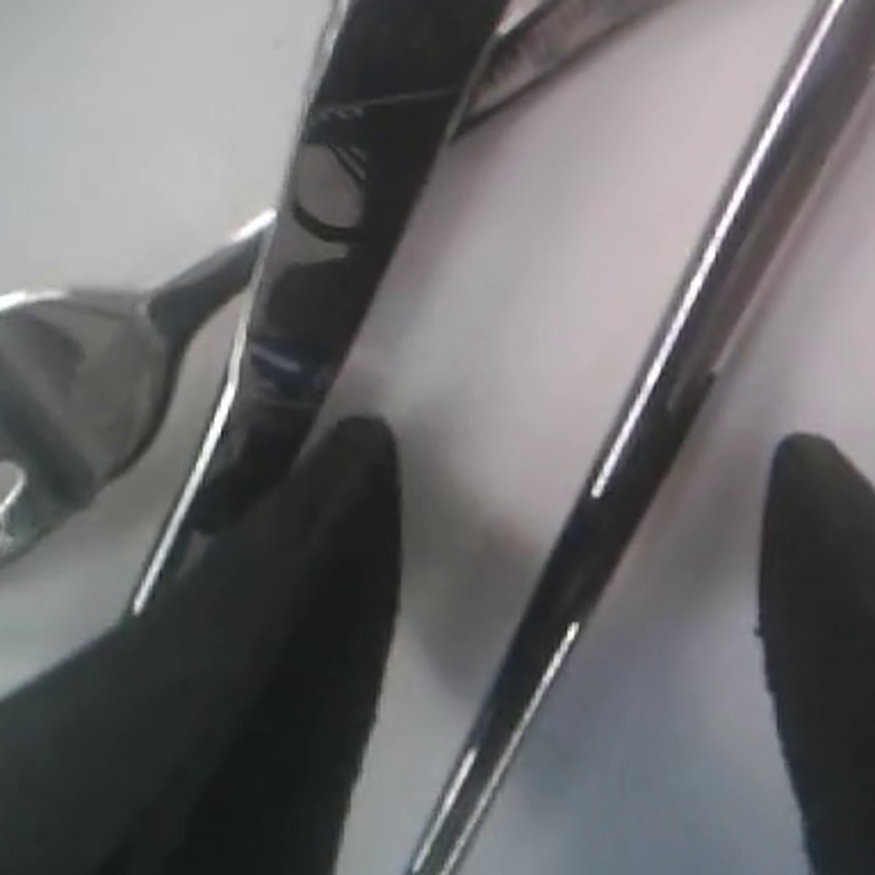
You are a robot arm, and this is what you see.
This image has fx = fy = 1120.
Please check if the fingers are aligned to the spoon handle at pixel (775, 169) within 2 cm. Nope.
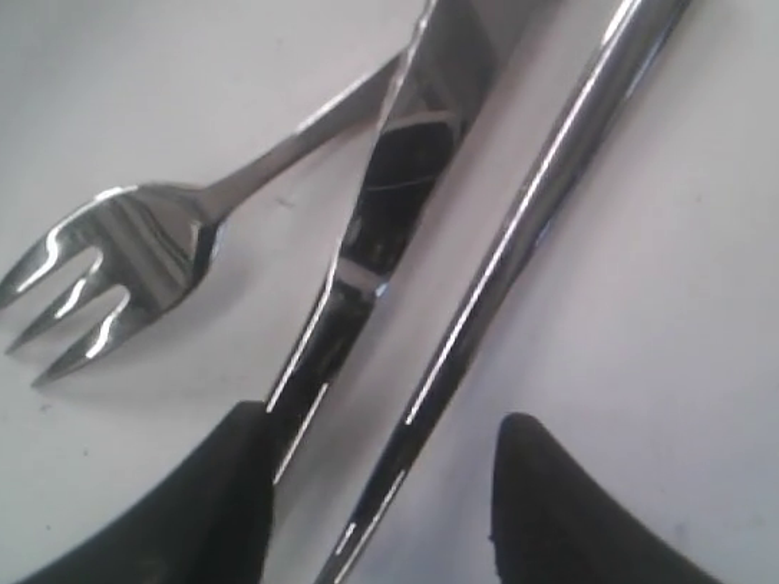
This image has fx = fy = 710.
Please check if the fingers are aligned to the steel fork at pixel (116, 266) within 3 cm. Nope.
